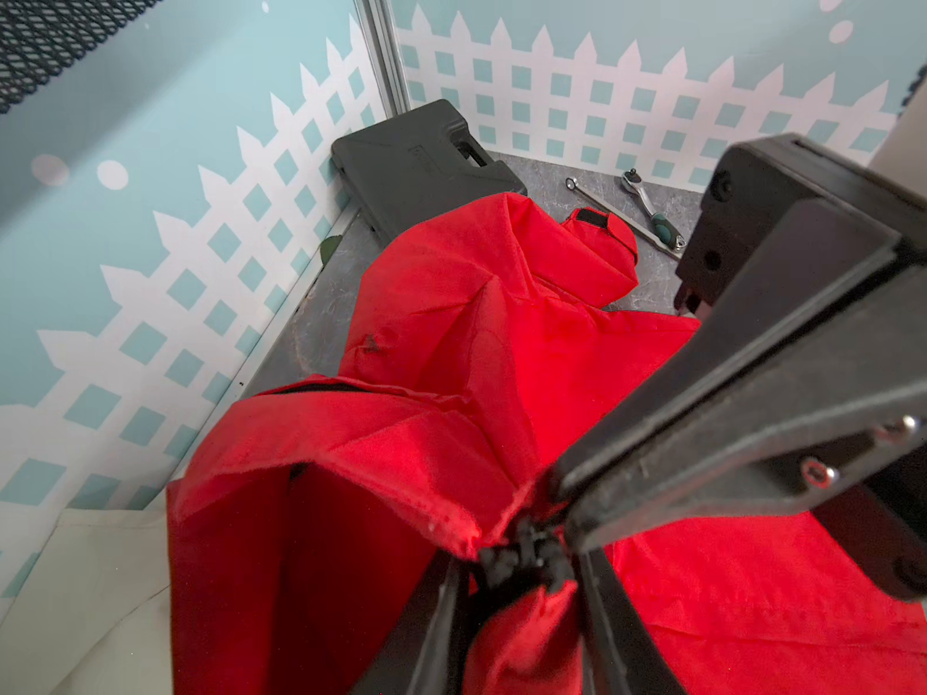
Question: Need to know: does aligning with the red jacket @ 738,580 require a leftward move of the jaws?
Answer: No.

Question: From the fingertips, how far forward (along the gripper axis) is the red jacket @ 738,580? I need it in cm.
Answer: About 15 cm.

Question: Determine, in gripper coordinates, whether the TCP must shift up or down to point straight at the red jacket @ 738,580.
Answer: Down.

